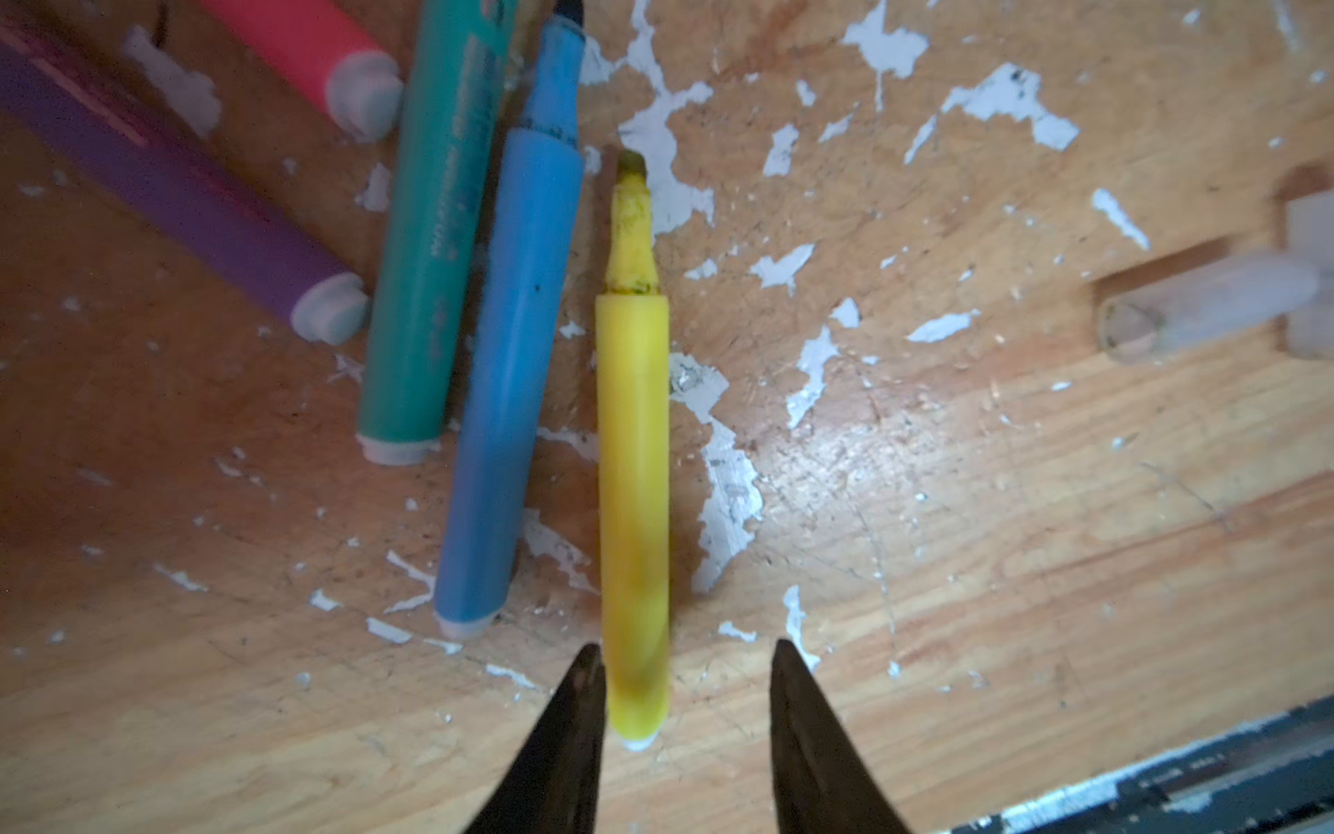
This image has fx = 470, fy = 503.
**Question:** Is the yellow pen near (x=632, y=308) too wide to fit in the gripper, which opens to 35 millimetres? True or false?
**Answer:** False

**Question:** Moving the purple pen near (x=141, y=175) toward the green pen near (x=456, y=79): is that a move to the left or to the right in this view?
**Answer:** right

**Question:** If the robot picked up the yellow pen near (x=632, y=308), would it need to carry it left or right to reach the purple pen near (x=141, y=175)?
**Answer:** left

**Question:** Compared to the yellow pen near (x=632, y=308), is the pink pen near (x=303, y=36) more to the left or to the right in this photo?
**Answer:** left

**Question:** To land on the purple pen near (x=141, y=175), should the yellow pen near (x=632, y=308) move up or down on screen?
**Answer:** up

**Question:** To drag the yellow pen near (x=632, y=308) across to the green pen near (x=456, y=79), does it go up or down in the image?
**Answer:** up

